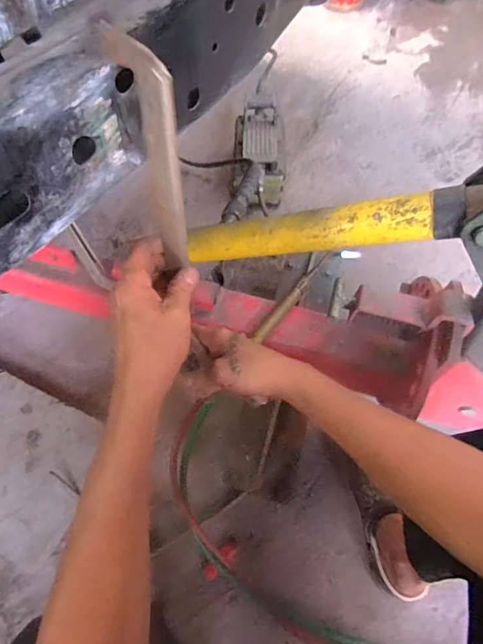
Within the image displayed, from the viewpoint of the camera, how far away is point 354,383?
0.78 m

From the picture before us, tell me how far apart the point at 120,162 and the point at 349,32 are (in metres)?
1.67

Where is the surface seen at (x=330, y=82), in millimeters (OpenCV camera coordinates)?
(291, -829, 1530)

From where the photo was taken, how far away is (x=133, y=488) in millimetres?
316

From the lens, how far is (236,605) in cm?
72.7

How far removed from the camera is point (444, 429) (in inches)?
32.60

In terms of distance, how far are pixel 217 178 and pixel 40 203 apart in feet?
3.18

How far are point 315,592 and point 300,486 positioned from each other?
0.558 feet

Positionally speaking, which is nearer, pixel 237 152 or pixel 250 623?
pixel 250 623

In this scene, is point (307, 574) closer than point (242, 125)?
Yes

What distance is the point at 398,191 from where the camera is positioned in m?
1.26

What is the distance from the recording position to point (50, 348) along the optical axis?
94.7 cm

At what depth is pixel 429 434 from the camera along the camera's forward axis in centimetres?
38.3

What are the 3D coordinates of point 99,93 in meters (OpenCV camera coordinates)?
(-0.110, -0.175, 0.312)

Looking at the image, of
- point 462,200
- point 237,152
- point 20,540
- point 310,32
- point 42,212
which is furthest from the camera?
point 310,32

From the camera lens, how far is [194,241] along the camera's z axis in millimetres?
654

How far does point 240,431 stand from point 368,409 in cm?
51.4

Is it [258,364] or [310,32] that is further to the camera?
[310,32]

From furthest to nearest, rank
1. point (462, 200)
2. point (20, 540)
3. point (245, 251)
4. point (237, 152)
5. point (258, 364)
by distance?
point (237, 152) → point (20, 540) → point (245, 251) → point (462, 200) → point (258, 364)

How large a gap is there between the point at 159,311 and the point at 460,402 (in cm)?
61.7

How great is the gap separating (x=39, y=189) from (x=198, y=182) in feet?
3.15

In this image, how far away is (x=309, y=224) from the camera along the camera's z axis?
57.8 cm

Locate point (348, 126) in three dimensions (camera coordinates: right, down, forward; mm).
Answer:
(319, -611, 1385)
